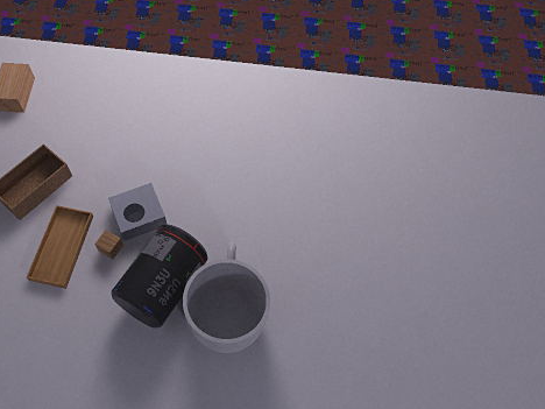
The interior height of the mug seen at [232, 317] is 76 mm.
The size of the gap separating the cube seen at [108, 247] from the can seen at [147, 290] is 42 mm.
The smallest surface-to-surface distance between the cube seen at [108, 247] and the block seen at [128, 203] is 6 mm.
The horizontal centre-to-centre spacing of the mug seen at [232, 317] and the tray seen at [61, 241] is 243 mm.
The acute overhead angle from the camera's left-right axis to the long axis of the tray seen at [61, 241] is 79 degrees.
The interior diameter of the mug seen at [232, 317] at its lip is 90 mm.
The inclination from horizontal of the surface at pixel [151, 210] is 0 degrees.
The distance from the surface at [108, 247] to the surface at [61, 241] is 76 mm.
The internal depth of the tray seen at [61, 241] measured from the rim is 10 mm.
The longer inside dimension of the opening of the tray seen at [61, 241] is 104 mm.
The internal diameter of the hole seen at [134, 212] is 29 mm.
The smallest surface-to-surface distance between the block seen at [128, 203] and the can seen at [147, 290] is 22 mm.
